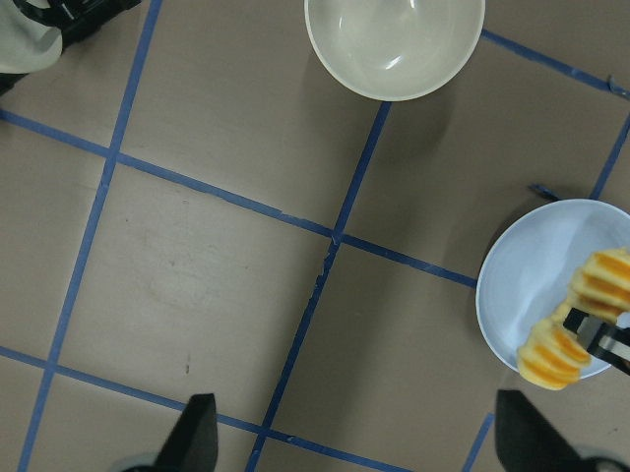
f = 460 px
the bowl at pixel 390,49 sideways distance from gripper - 0.056m right
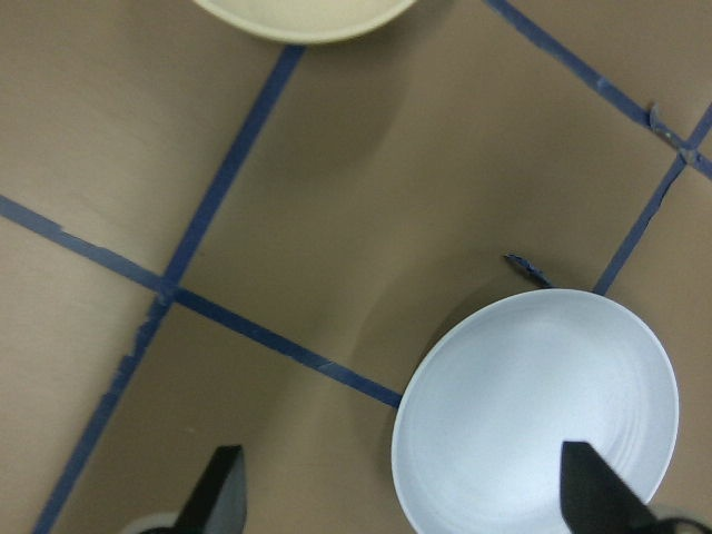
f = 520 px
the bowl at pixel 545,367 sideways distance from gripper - 0.111m right
